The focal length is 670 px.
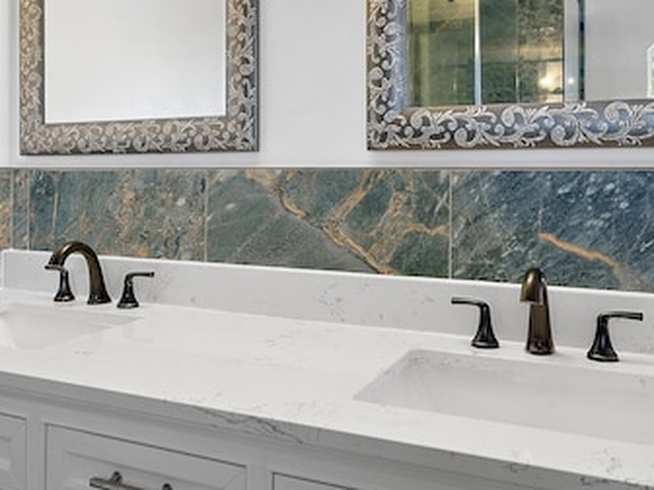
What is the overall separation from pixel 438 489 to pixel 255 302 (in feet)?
2.64

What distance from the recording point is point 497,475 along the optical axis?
82 cm

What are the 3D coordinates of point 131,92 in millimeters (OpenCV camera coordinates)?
(-524, -411, 1754)

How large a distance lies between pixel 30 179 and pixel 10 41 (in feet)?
1.35

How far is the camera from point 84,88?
5.98ft

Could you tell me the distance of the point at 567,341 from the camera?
1.31m

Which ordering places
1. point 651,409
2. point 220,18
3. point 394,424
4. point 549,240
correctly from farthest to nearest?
1. point 220,18
2. point 549,240
3. point 651,409
4. point 394,424

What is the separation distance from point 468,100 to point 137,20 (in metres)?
0.93

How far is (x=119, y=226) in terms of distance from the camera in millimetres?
1776

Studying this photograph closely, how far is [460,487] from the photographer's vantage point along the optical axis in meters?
0.86

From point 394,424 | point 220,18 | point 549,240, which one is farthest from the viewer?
point 220,18

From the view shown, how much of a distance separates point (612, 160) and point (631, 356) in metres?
0.37

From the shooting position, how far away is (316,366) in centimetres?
119

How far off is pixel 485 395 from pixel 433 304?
0.77 feet

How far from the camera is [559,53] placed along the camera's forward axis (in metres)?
1.29

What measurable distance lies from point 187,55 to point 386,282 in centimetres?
77

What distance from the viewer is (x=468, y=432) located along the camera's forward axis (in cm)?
89

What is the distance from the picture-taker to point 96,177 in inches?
71.0

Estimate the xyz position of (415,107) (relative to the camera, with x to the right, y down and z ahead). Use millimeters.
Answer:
(193, -300, 1422)

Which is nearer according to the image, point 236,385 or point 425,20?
point 236,385

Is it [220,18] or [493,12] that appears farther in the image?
[220,18]

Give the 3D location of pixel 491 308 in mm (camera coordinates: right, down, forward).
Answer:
(332, 124, 1359)

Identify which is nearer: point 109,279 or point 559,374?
point 559,374
